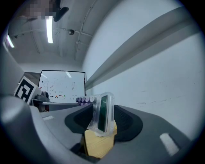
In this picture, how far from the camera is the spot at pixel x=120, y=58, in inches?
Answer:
19.9
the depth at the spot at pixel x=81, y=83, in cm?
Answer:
105.6
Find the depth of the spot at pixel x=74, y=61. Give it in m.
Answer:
2.321
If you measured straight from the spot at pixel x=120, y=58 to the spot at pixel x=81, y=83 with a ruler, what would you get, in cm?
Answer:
93.3
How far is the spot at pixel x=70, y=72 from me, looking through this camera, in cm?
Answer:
101.2
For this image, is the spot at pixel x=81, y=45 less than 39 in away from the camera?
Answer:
No.
